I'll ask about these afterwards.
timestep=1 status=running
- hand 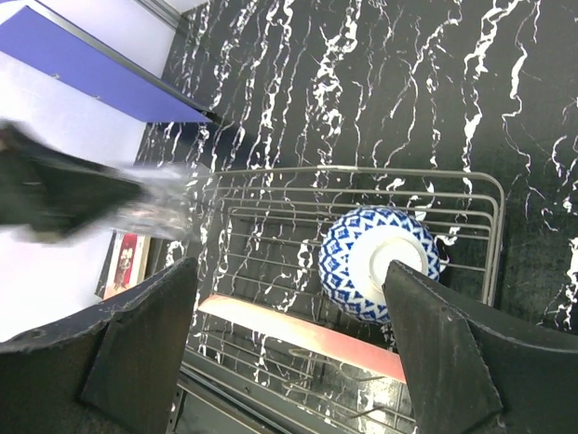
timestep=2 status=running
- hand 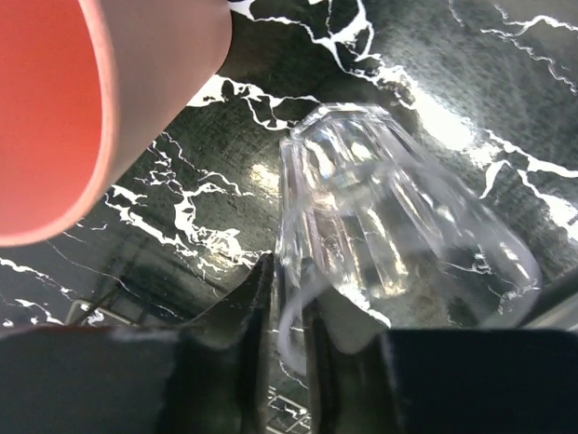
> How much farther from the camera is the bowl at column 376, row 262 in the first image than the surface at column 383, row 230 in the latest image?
98mm.
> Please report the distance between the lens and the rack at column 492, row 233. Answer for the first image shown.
Approximately 357mm.
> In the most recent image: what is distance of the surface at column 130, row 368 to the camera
Approximately 32mm.
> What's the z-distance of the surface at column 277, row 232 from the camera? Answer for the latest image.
Approximately 229mm.
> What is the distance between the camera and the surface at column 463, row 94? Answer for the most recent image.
Approximately 175mm.
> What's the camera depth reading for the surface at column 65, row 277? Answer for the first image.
Approximately 774mm.
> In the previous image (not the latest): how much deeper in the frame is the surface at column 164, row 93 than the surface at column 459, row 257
Approximately 244mm.
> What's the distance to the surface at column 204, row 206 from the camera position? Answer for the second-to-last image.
Approximately 642mm.
